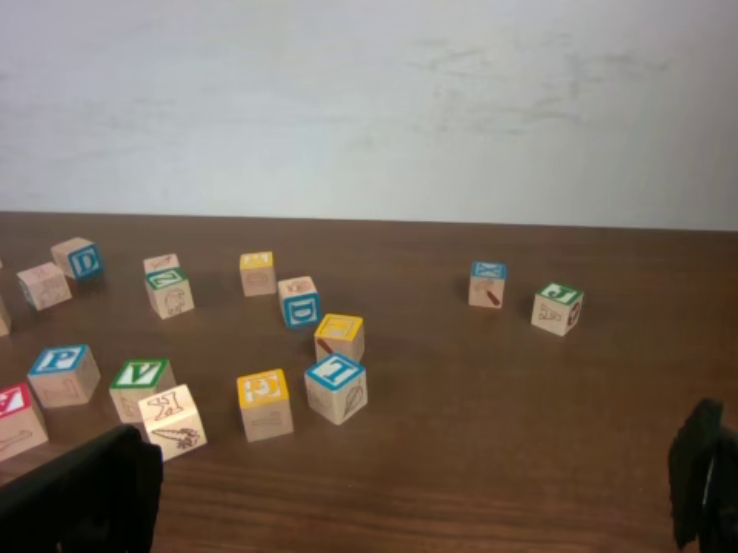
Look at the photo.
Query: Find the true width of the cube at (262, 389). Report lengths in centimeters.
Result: Roughly 2.9 cm.
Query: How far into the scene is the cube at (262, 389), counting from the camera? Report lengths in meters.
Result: Somewhere near 0.318 m.
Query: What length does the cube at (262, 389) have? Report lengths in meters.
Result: Looks like 0.041 m.
